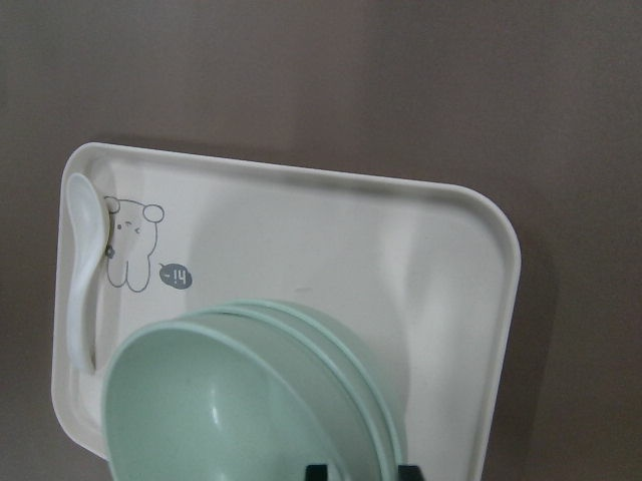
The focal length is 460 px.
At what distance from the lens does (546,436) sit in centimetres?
20.8

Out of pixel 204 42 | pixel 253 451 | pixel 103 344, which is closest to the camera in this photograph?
pixel 253 451

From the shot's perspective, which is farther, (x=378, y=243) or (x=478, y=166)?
(x=378, y=243)

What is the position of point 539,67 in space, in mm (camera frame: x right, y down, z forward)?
(94, -74, 201)

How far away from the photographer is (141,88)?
0.307 meters

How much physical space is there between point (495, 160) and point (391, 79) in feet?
0.213

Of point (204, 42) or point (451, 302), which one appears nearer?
point (451, 302)

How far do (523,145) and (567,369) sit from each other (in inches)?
3.94

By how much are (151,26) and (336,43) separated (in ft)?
0.444

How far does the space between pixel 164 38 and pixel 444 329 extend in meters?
0.245

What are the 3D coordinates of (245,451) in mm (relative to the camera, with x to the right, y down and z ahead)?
(-37, 102, 222)

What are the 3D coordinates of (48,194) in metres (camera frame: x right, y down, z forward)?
(-0.211, -0.034, 0.358)

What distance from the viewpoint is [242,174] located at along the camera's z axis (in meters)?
0.273

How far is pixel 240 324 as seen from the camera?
187mm

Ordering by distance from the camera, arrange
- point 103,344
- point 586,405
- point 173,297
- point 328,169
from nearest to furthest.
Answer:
point 586,405
point 328,169
point 173,297
point 103,344

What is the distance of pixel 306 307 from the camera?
0.834 ft

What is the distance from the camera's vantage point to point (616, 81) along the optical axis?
0.617 feet

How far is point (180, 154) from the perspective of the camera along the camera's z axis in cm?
28.6

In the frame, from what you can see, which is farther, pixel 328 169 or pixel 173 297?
pixel 173 297

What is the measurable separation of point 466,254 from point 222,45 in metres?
0.186

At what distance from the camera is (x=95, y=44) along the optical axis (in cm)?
32.4

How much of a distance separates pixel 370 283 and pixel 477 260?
55 millimetres

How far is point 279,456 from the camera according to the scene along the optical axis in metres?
0.218
